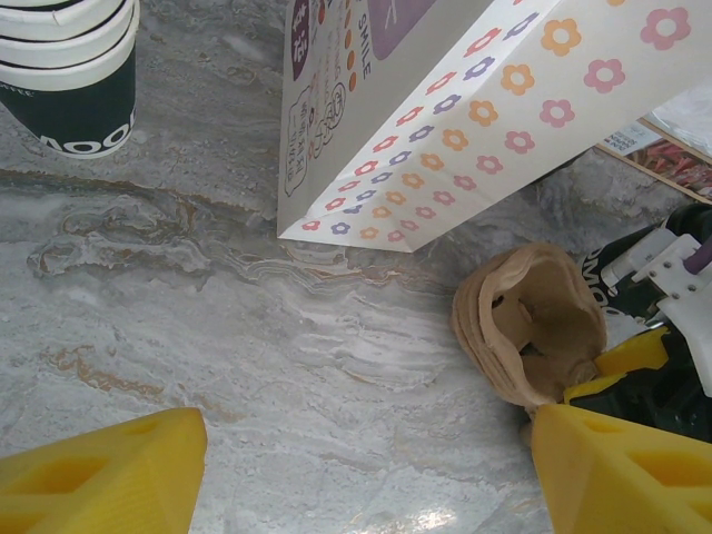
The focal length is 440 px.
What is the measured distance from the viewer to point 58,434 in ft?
0.814

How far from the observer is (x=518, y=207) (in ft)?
1.365

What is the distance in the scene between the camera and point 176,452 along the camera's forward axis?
81 millimetres

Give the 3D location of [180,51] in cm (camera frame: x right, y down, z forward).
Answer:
(-13.7, -16.4, 32.9)

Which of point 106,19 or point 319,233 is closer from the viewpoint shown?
point 106,19

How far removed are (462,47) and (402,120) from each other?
54mm

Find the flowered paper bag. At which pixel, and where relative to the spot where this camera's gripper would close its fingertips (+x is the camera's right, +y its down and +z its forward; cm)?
(445, 100), offset (3.6, -10.9, 10.0)

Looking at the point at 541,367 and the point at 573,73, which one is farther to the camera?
the point at 541,367

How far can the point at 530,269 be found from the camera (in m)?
0.331

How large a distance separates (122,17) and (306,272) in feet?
0.613

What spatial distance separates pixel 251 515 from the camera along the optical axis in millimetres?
274

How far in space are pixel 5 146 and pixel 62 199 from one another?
4.7 cm

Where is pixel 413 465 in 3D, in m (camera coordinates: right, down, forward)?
(0.038, 0.146, 0.320)

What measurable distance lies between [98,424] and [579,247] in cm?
42.9

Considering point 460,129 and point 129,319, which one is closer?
point 460,129

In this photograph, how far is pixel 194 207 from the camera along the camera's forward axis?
30.6 cm

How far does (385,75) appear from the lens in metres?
0.172

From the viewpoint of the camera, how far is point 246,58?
347 millimetres
